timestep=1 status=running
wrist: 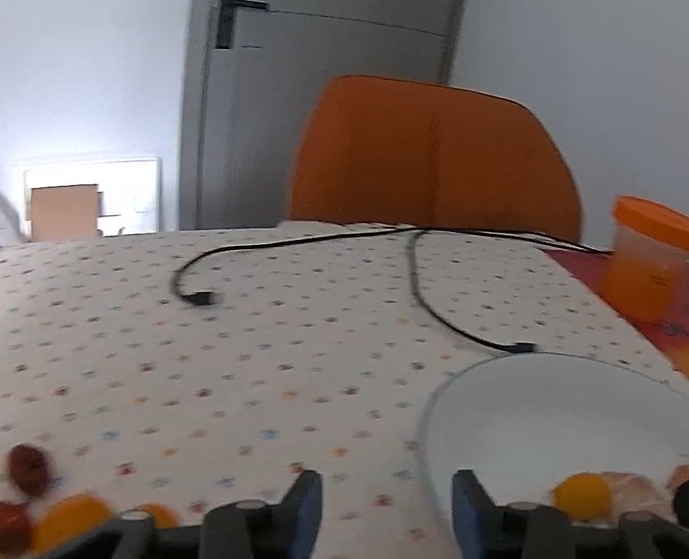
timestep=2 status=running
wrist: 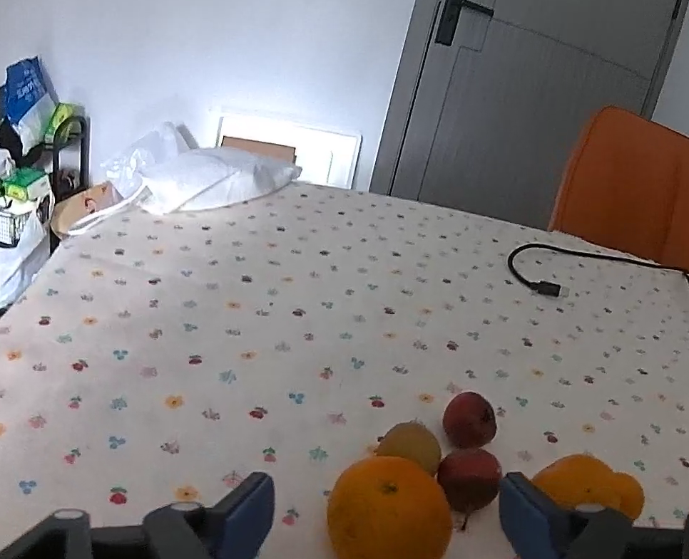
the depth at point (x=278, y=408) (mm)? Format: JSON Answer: {"value_mm": 226}
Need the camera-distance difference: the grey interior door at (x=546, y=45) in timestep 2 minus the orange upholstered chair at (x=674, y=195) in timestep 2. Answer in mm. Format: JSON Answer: {"value_mm": 776}
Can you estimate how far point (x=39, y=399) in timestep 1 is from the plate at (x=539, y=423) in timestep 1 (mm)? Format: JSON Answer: {"value_mm": 293}
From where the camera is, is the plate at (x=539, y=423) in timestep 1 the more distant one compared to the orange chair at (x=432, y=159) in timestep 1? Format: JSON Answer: {"value": false}
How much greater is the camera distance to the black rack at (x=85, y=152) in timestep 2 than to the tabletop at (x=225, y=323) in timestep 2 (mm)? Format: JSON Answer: {"value_mm": 1393}
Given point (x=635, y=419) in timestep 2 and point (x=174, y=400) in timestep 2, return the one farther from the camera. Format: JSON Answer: {"value": "point (x=635, y=419) in timestep 2"}
